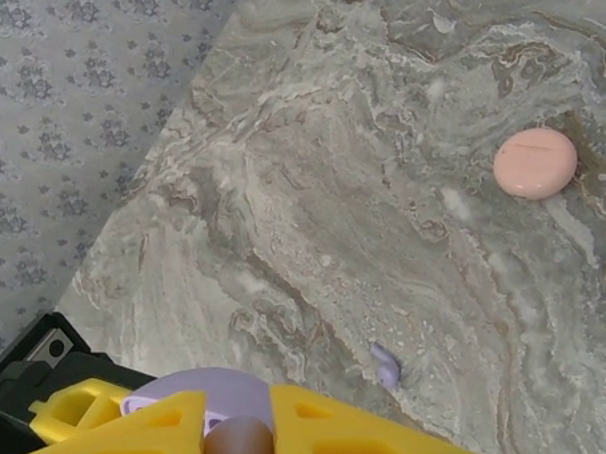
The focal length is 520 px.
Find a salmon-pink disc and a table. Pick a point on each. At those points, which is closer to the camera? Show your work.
Salmon-pink disc: at (534, 163), depth: about 33.8 cm
Table: at (378, 163), depth: about 44.8 cm
Depths: 33.8 < 44.8
Closer: salmon-pink disc
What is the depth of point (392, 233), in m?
0.412
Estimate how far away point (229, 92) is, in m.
0.645
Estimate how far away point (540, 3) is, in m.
0.406
